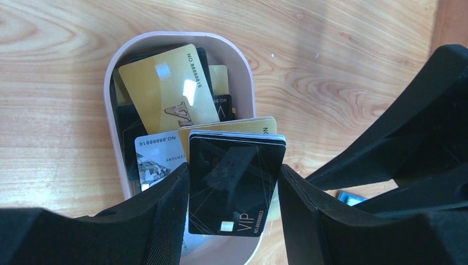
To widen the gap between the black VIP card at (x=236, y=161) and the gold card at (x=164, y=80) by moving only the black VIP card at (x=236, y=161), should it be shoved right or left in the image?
right
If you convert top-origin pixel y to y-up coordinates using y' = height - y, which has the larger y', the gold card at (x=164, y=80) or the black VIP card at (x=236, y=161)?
the gold card
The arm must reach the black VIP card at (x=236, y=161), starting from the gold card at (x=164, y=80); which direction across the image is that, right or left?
right
